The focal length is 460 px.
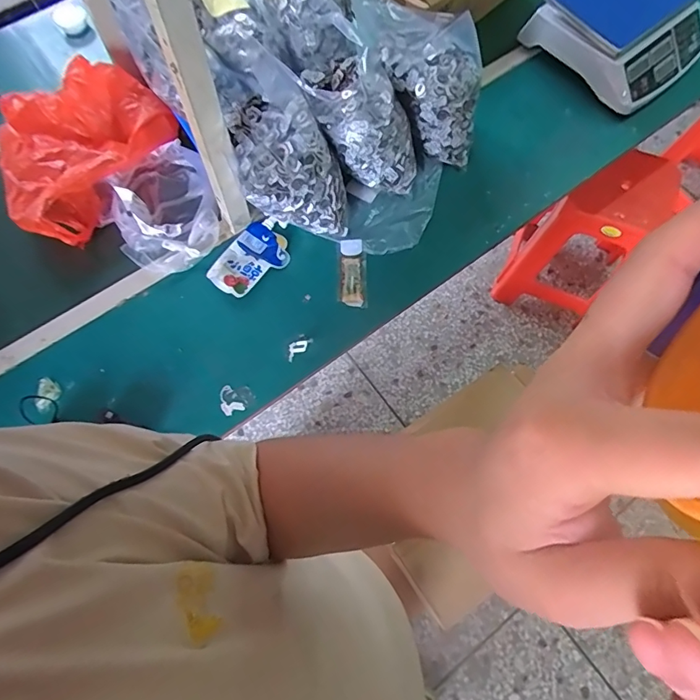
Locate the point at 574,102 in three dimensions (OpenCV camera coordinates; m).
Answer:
(0.461, -0.506, 0.950)

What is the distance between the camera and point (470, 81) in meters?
0.808

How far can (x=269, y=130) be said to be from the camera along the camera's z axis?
0.730 metres

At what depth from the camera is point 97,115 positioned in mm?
917

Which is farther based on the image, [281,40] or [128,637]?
[281,40]

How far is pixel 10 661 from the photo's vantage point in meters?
0.156

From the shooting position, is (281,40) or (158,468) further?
(281,40)

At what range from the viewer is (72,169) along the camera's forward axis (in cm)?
83.5

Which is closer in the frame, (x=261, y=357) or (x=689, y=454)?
(x=689, y=454)

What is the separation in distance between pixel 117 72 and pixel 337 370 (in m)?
1.016

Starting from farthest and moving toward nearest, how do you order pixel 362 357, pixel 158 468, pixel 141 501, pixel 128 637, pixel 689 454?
pixel 362 357 → pixel 158 468 → pixel 141 501 → pixel 128 637 → pixel 689 454

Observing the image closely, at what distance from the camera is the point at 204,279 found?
0.823 meters

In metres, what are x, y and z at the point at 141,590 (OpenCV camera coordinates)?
(-0.092, 0.106, 0.204)

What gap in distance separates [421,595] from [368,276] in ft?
2.449

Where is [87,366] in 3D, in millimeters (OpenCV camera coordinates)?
(-438, 27, 773)

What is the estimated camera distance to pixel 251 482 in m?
0.304

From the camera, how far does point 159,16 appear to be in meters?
0.493

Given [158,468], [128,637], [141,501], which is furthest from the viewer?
[158,468]

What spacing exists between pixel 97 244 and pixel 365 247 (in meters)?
0.497

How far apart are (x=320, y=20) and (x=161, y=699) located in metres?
0.940

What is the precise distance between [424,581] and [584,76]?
114.9 centimetres

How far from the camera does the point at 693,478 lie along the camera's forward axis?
9.8 centimetres

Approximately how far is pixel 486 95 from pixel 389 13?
0.283 m
